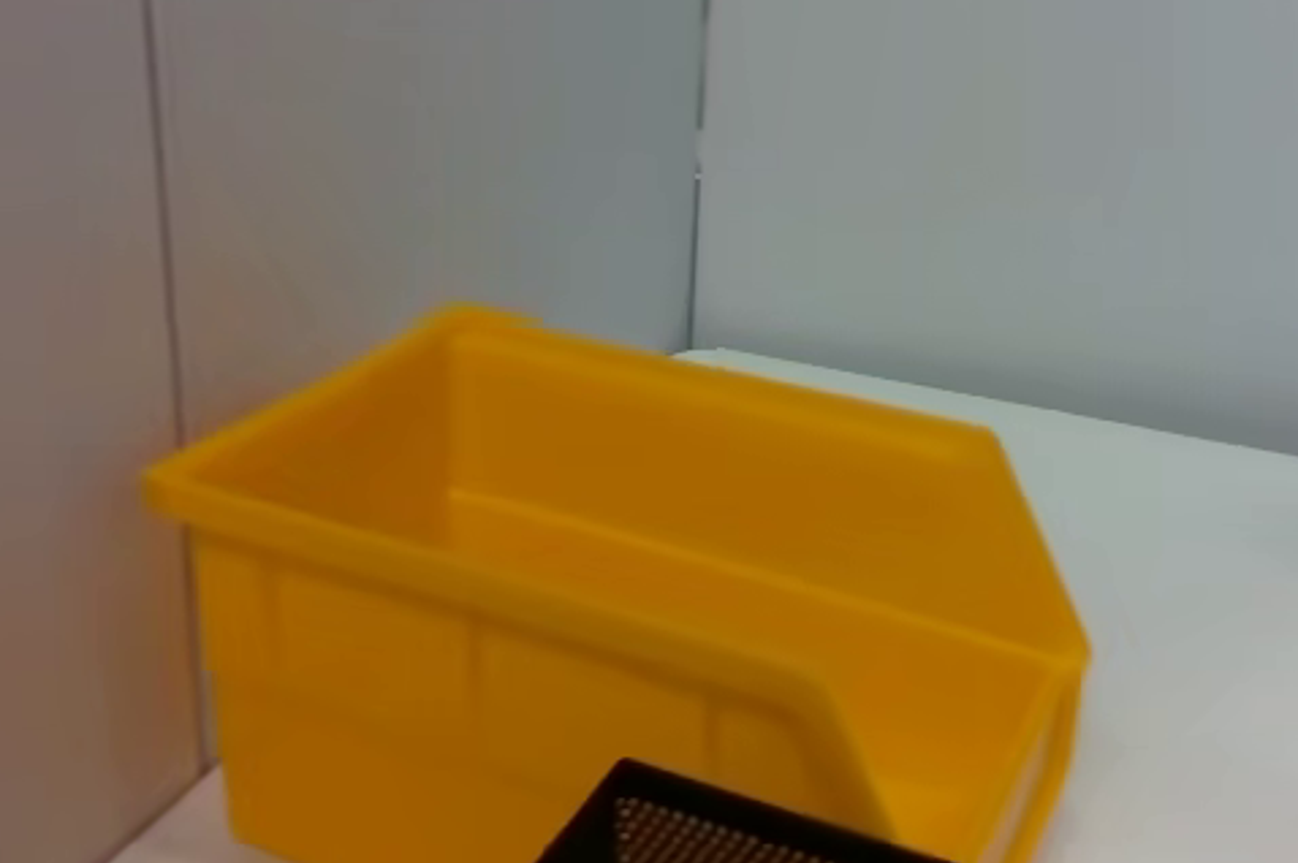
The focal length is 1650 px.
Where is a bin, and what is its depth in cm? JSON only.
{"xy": [435, 590], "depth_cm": 38.7}
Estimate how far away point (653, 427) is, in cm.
50.0
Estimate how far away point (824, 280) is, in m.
0.815
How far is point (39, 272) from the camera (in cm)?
39.7
